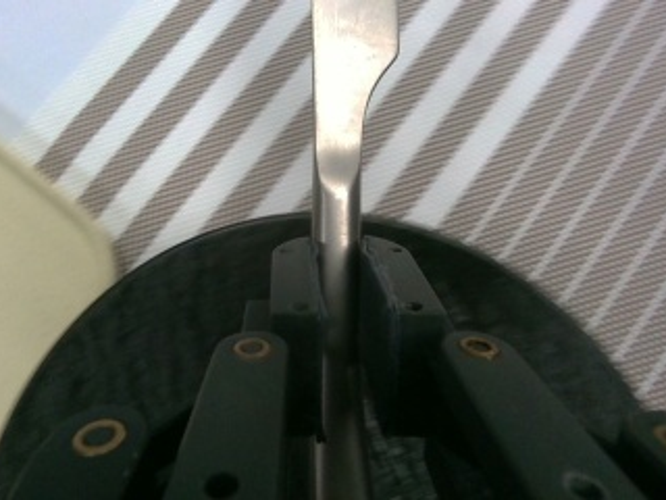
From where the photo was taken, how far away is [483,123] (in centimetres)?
17.5

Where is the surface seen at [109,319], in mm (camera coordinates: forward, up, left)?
(137, -22, 71)

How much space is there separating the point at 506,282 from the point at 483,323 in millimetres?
15

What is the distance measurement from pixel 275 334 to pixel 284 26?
0.146 meters

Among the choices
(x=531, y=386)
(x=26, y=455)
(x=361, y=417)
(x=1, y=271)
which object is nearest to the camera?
(x=531, y=386)

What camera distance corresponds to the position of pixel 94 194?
16.4cm

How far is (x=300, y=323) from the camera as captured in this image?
76 millimetres

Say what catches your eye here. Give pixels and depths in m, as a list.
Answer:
- flat metal utensil [352,63]: 0.097 m
- dark dish [167,290]: 0.141 m
- striped mat [531,134]: 0.175 m

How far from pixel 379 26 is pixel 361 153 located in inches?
1.08

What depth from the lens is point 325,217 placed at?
9.9 cm

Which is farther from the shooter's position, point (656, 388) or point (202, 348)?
point (656, 388)

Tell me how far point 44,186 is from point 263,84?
0.295 feet

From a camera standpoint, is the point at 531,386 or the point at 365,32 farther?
the point at 365,32

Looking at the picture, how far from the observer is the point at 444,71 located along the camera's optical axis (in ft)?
0.583

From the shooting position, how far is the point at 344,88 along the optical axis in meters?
0.097

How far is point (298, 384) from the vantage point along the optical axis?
0.077m

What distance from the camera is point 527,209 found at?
17.1 centimetres

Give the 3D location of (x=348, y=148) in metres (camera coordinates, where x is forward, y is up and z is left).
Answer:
(0.098, 0.022, -0.003)
